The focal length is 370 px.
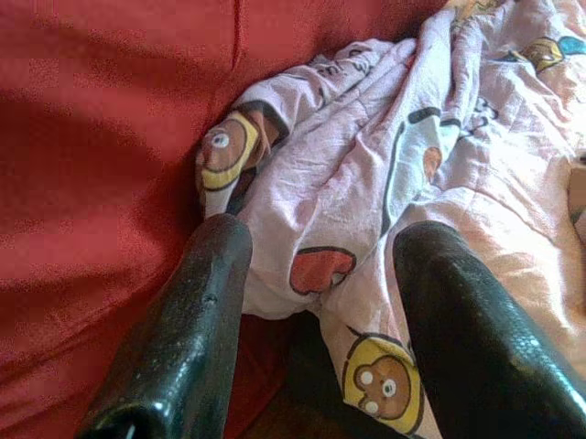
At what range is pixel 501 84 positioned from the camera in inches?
18.43

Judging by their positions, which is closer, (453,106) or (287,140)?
(287,140)

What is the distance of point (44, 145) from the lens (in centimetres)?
13.9

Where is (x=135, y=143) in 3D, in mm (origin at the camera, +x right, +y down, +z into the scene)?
(-80, -38, 186)

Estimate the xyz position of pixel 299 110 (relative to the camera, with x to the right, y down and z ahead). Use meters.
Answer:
(0.005, -0.092, 0.312)

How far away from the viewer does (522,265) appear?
0.961 ft

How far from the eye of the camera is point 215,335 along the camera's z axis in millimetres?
62

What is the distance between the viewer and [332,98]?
33.2cm

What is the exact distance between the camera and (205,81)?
20.6 centimetres

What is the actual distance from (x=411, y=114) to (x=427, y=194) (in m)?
0.075

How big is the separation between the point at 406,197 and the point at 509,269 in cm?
10.0

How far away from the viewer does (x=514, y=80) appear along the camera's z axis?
0.471m

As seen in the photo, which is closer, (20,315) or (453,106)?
(20,315)

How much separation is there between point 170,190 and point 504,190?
293mm

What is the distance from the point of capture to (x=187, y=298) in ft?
0.214

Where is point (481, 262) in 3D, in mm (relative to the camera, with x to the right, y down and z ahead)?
(40, 9, 78)

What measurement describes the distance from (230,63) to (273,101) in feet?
0.268

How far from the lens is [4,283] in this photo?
0.541 feet

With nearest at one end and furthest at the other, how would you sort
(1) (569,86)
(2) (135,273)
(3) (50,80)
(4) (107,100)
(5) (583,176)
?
(3) (50,80)
(4) (107,100)
(2) (135,273)
(5) (583,176)
(1) (569,86)

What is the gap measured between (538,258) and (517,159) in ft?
0.412

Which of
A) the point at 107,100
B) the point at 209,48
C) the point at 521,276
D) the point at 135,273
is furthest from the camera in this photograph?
the point at 521,276

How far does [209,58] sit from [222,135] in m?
0.070
